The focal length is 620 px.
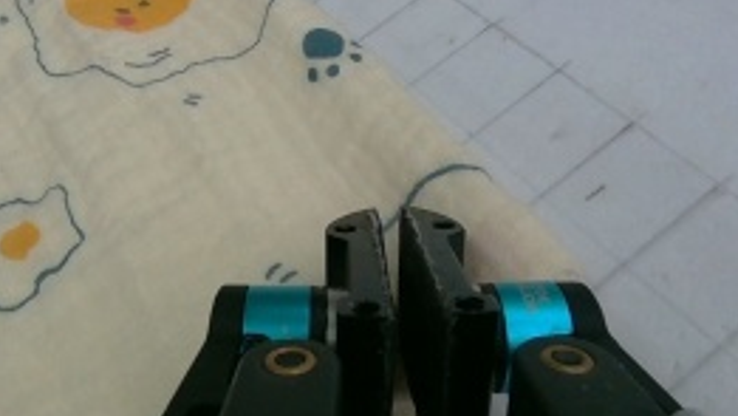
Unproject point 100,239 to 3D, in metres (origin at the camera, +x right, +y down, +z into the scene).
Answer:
(-0.059, 0.007, 0.132)

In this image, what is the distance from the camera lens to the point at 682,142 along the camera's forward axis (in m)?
0.121

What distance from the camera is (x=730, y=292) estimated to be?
0.346 feet

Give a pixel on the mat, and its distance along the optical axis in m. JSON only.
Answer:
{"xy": [176, 145], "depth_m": 0.141}

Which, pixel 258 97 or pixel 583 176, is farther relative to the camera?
pixel 258 97

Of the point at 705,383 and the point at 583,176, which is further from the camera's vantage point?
the point at 583,176

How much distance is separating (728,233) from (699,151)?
0.057 ft

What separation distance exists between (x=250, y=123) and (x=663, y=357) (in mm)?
95

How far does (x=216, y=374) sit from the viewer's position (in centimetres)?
7.2

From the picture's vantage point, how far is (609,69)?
0.132 meters

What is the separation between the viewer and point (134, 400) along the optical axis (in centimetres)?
11.1

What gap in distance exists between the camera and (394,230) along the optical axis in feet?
0.368

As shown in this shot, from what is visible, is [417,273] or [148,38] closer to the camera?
[417,273]

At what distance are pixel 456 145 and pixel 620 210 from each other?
0.033 meters

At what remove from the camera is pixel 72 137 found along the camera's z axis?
148 mm

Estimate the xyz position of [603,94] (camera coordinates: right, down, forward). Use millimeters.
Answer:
(47, -23, 129)

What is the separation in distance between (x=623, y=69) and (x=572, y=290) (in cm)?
7.0

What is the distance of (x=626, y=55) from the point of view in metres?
0.134
